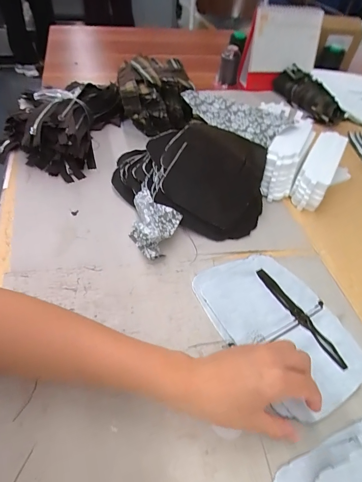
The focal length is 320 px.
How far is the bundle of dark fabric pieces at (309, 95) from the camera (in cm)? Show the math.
Endpoints: (280, 73), (342, 121)
True size ≈ 19.3 cm
Size in the image = √((342 - 280)² + (121 - 73)²) = 78 px
Distance from the camera = focal length × true size / size in the image = 320 × 19.3 / 78 = 79.2 cm
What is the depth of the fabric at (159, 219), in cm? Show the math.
Endpoints: (134, 197), (176, 229)
True size ≈ 7.8 cm
Size in the image = √((176 - 134)² + (229 - 197)²) = 53 px
Distance from the camera = focal length × true size / size in the image = 320 × 7.8 / 53 = 47.1 cm
